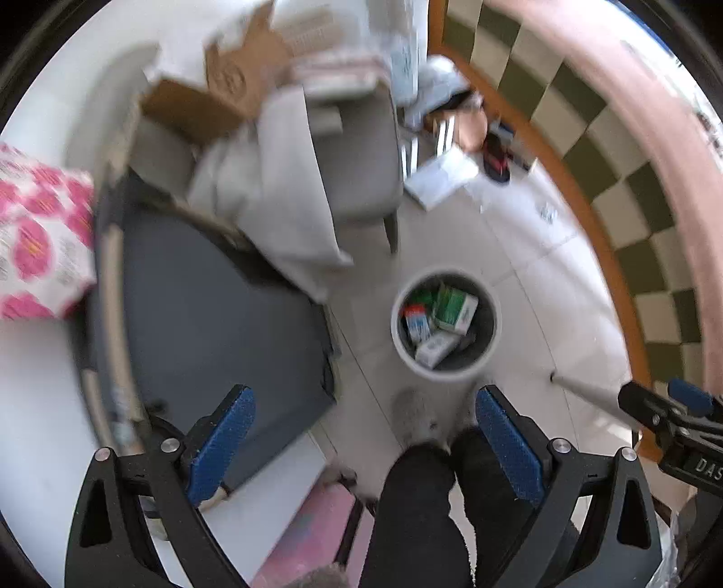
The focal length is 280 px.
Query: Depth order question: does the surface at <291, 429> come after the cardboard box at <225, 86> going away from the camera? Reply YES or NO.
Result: YES
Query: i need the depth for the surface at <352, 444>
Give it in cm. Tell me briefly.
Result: The range from the camera to the surface at <352, 444> is 84.0 centimeters.
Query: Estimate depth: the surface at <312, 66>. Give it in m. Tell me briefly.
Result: The z-distance from the camera to the surface at <312, 66> is 0.347 meters.
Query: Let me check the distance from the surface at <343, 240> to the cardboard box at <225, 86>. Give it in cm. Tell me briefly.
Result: The surface at <343, 240> and the cardboard box at <225, 86> sit about 65.3 centimeters from each other.
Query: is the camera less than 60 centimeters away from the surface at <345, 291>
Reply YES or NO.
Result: NO
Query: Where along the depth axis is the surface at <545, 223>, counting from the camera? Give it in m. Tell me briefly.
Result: The depth of the surface at <545, 223> is 0.808 meters.
